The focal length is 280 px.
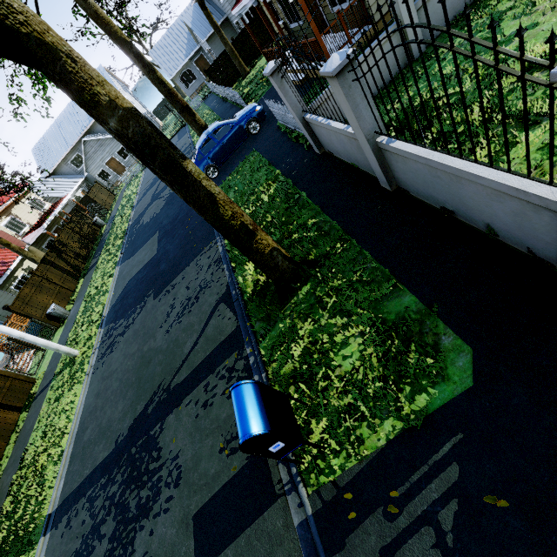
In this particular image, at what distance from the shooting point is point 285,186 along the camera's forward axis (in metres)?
8.09

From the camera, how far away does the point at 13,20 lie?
113 inches

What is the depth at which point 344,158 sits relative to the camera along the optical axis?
23.0 ft

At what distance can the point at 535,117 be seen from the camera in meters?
4.29

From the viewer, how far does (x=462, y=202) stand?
3.86m

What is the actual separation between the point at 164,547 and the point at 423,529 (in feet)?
13.6

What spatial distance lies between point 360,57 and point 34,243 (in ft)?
93.4

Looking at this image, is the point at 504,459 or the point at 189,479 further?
the point at 189,479

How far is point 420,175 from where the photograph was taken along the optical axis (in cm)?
430

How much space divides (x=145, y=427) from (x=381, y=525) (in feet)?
17.9

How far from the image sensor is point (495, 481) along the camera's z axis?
2.62m

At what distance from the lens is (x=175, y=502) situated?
191 inches

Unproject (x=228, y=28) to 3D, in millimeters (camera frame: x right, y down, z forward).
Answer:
(-5079, -25395, 28266)

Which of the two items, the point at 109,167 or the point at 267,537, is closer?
the point at 267,537

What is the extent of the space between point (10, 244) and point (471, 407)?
25.8 m

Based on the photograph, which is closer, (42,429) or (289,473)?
(289,473)

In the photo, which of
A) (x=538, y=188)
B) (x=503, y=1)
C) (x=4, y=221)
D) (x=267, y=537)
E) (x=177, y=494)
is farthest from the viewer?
(x=4, y=221)

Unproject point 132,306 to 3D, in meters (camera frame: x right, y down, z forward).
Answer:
(-5.78, 1.12, 11.04)

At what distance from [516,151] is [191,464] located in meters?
7.48

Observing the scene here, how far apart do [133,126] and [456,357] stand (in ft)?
16.4

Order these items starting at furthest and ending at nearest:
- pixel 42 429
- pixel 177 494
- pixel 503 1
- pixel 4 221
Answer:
1. pixel 4 221
2. pixel 42 429
3. pixel 503 1
4. pixel 177 494

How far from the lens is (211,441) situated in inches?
199

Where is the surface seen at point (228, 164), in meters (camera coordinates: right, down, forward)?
(-2.33, -5.29, 12.97)
